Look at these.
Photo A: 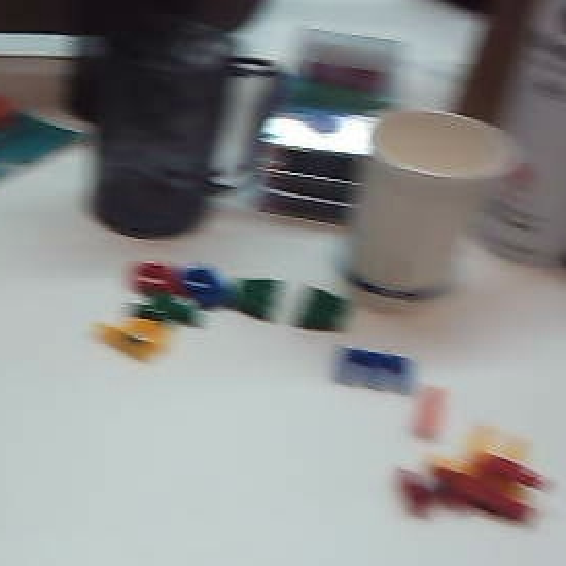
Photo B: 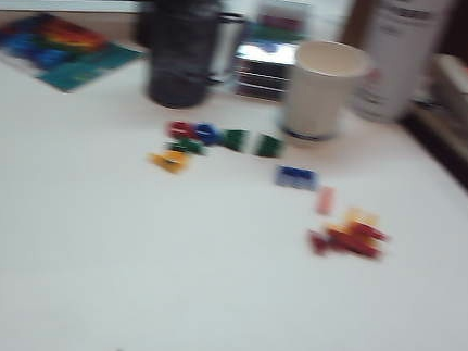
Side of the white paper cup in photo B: right.
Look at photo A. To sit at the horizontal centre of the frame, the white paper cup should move left.
